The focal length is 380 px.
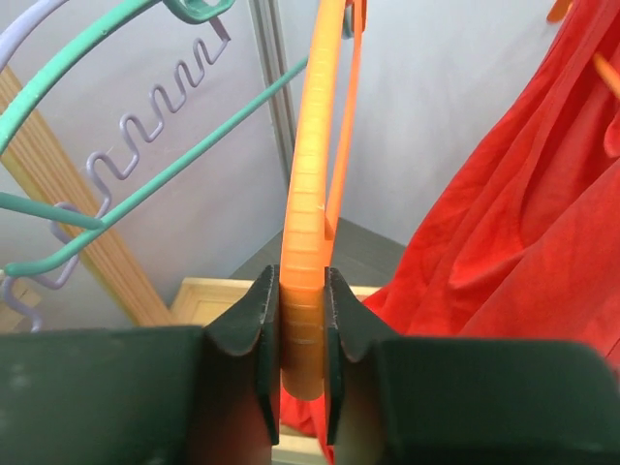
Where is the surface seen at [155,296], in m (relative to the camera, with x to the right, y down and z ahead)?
(-0.201, 0.084, 0.487)

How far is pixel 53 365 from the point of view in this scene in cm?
3.2

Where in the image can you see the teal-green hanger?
(197, 152)

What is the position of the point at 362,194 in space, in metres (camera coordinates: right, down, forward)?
(0.093, -0.068, 0.689)

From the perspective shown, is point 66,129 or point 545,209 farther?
point 66,129

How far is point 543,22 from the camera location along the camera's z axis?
1.239 ft

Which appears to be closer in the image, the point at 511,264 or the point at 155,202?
the point at 511,264

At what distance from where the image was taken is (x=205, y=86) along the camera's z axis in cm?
52.7

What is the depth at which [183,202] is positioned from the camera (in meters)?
0.57

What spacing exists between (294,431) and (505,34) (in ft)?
1.68

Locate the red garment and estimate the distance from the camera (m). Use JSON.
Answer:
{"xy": [523, 222], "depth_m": 0.334}

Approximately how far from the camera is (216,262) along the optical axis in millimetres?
680

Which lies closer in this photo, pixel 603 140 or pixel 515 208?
pixel 603 140

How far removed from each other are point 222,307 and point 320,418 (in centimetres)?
26.3

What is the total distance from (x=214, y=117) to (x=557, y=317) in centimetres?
49.4

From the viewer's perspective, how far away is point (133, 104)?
0.46 meters

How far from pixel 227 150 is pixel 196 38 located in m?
0.17

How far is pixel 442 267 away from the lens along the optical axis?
16.06 inches

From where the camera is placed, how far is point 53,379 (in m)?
0.03
